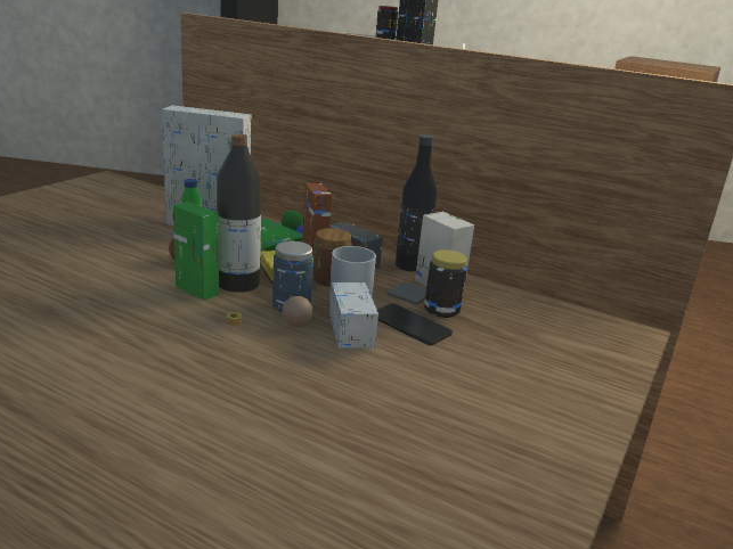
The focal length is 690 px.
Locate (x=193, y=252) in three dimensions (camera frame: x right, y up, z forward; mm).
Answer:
(-335, 43, 1327)

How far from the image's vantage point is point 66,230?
162.0cm

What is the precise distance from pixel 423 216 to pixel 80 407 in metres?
0.78

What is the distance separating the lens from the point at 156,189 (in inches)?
76.97

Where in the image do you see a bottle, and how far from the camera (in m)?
[416, 206], 1.505 m

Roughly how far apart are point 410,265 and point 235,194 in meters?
0.45

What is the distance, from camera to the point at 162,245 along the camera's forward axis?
158.6cm

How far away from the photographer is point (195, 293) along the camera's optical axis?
135.9cm

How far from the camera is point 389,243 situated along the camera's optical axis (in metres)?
2.07

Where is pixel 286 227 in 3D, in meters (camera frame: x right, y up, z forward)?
(-0.195, 0.115, 1.678)

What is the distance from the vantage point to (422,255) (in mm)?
1488

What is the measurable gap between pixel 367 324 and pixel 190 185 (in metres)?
0.62

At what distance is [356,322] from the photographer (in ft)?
3.96

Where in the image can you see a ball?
(296,311)

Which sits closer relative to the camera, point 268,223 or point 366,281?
point 366,281

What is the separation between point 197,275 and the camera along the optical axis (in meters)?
1.34

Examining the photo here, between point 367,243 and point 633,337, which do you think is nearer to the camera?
point 633,337

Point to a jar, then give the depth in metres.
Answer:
(292, 272), 1.288 metres

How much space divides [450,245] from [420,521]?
2.212ft

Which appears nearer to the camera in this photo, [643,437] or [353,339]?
[353,339]
